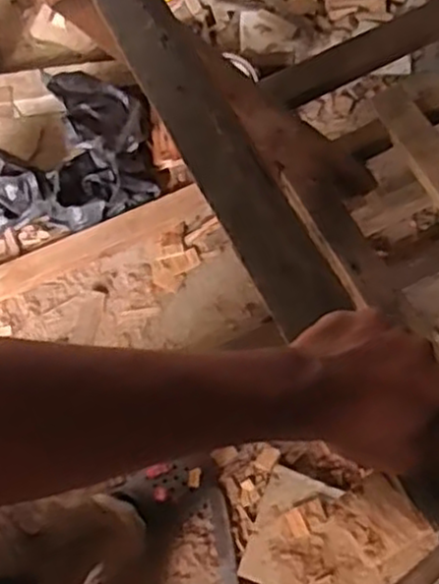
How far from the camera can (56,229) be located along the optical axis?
1.46 m

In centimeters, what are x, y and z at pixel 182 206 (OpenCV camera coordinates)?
(-7.4, -17.5, 146.6)

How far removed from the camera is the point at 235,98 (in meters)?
0.85

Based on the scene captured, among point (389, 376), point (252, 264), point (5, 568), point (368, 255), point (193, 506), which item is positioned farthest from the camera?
point (193, 506)

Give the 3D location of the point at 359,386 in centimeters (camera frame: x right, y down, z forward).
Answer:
(8.1, 5.5, 41.4)

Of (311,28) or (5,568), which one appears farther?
(311,28)

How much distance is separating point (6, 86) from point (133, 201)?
0.40 m

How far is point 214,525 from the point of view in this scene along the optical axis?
4.223 ft

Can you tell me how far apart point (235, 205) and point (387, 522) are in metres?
0.23

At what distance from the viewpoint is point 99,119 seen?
143.5 cm

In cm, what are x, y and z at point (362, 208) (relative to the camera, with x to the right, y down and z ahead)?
(28.5, -16.6, 140.1)

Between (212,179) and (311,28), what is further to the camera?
(311,28)

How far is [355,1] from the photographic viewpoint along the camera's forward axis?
157.1 centimetres

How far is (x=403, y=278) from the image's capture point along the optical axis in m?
1.35

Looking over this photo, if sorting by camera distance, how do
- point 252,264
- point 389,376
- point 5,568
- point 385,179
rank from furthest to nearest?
1. point 385,179
2. point 5,568
3. point 252,264
4. point 389,376

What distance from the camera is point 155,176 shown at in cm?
148.4

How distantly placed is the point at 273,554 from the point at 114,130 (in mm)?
851

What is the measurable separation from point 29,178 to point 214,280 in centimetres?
41.9

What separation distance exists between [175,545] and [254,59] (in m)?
1.03

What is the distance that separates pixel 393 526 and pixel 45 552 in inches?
15.47

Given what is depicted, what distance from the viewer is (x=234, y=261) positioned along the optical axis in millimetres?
1434

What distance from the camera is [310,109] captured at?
1.52 meters

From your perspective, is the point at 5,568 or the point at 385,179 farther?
the point at 385,179
